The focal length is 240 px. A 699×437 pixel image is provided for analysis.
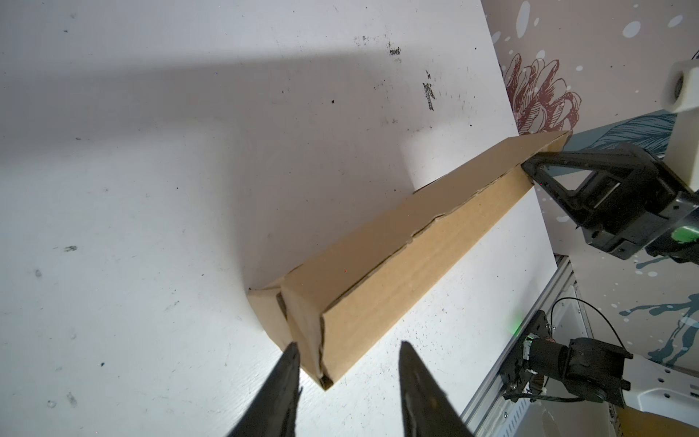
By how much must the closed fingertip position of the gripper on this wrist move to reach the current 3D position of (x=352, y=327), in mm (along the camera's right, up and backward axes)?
(3, -10, -47)

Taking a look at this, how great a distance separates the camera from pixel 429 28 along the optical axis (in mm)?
460

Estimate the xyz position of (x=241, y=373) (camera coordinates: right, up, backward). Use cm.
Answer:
(-10.9, -15.4, -25.1)

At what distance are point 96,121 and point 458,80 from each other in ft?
1.80

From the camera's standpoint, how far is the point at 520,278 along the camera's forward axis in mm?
542

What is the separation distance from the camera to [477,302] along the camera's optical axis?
458mm

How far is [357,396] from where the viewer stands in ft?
1.03

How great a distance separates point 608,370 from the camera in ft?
1.28

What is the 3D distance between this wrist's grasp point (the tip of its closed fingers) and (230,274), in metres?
0.20

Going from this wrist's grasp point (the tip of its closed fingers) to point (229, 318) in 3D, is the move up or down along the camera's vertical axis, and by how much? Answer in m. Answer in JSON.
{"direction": "down", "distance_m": 0.049}

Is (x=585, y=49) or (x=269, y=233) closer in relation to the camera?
(x=269, y=233)

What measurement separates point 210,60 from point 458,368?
1.780 feet

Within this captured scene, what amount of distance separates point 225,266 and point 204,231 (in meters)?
0.04

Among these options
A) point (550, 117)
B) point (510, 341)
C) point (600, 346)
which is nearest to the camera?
point (600, 346)

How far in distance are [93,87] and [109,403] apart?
0.822 ft

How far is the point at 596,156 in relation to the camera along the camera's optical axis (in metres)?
0.23

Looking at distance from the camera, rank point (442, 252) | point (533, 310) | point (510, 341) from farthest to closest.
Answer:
point (533, 310) → point (510, 341) → point (442, 252)

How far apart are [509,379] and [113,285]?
0.62 m

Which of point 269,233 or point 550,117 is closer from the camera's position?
point 269,233

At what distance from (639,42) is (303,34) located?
621 mm

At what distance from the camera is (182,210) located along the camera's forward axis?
23.9cm

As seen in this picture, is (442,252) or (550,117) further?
(550,117)

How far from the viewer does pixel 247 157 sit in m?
0.28

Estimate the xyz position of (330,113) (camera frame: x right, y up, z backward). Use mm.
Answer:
(-24, 126, -334)

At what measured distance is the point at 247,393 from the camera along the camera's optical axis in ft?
0.83

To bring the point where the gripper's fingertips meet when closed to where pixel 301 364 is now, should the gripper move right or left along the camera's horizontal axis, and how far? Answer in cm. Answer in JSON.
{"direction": "left", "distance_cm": 3.0}

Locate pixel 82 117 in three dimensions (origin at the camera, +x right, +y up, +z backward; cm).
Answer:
(-22.7, 7.6, -20.9)
